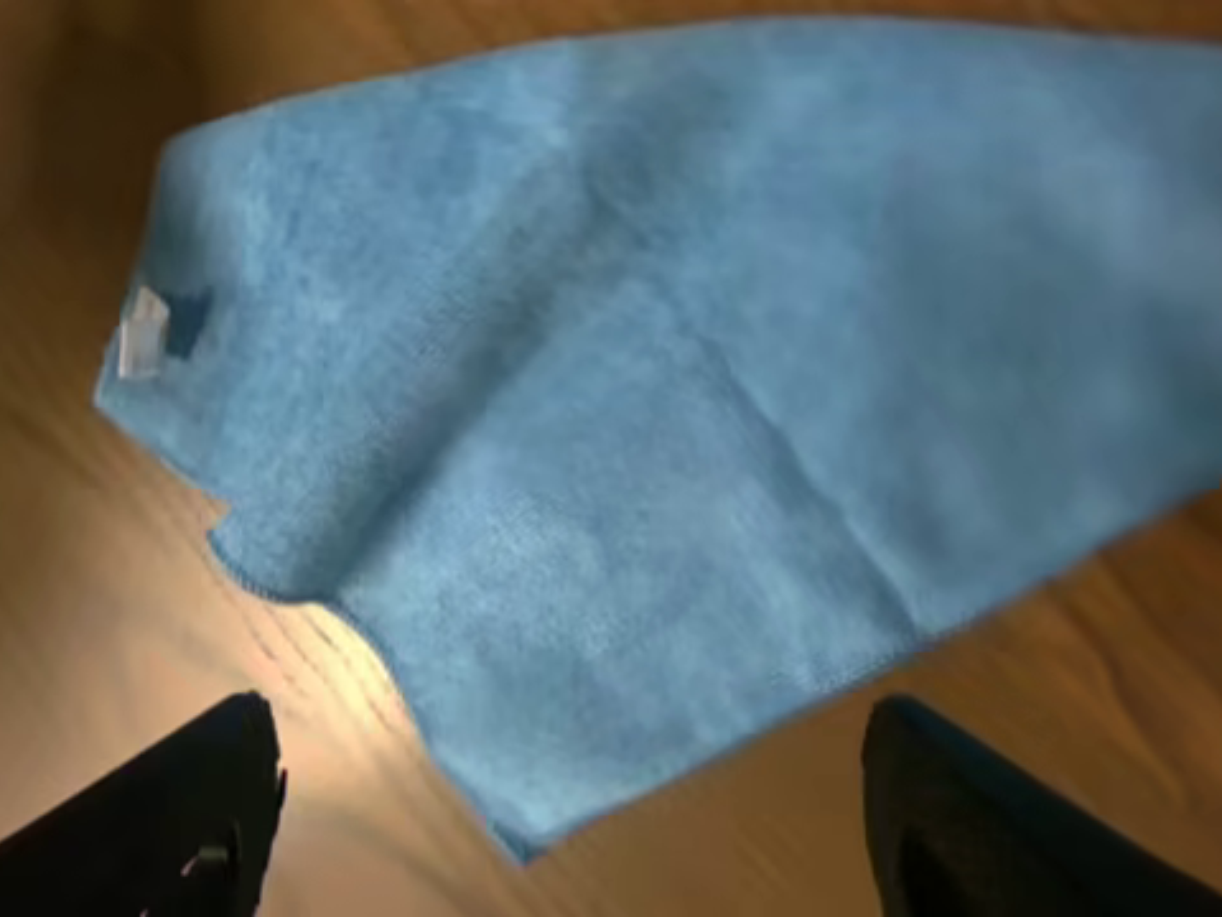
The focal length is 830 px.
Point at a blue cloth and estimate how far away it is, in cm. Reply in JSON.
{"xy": [734, 327], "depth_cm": 22.9}
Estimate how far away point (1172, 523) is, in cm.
20.3
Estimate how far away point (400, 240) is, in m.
0.26
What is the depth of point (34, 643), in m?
0.32
